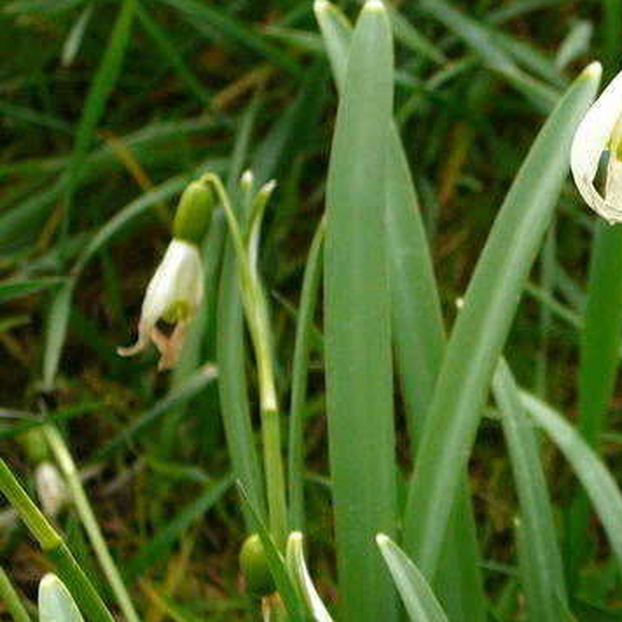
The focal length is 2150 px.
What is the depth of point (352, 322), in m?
0.314
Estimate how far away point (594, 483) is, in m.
0.348
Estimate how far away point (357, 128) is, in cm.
32.0
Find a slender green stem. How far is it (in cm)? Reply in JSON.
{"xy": [262, 355], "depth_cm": 32.0}
